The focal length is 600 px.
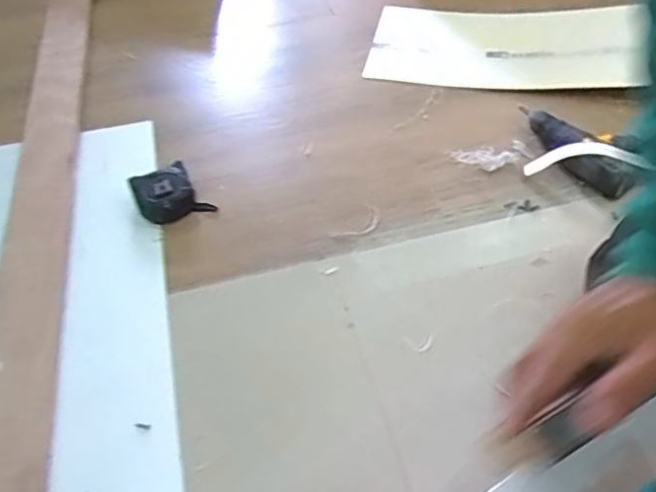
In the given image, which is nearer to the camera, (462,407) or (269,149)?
(462,407)

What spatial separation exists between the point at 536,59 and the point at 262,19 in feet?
1.782

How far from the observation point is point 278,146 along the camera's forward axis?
0.957 meters

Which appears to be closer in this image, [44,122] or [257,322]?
[257,322]

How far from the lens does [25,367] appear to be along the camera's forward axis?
689 millimetres

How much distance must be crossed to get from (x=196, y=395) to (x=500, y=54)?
0.805 m

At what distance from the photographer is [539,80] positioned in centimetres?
108.0

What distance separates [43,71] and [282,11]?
48.4 cm

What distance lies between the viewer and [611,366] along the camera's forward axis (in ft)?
1.140

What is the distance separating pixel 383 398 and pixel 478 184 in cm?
37.4

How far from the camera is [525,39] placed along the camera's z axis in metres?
1.082

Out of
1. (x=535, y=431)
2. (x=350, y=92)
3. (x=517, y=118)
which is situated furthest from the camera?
(x=350, y=92)

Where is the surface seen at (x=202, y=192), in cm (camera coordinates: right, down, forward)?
(-18.1, -7.7, 87.1)

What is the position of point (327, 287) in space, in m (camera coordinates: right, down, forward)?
(-0.001, 0.053, 0.773)

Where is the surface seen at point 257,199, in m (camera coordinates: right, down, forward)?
(-0.102, -0.068, 0.878)

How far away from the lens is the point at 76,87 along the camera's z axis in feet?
3.438

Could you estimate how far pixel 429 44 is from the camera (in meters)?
1.097

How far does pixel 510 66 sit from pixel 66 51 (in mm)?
806

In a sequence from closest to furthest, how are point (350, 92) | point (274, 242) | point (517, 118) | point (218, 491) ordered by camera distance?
point (218, 491) < point (274, 242) < point (517, 118) < point (350, 92)

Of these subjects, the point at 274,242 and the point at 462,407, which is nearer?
the point at 462,407

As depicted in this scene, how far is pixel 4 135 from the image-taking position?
112.3cm

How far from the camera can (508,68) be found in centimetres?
108.0

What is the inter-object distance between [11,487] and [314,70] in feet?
2.708
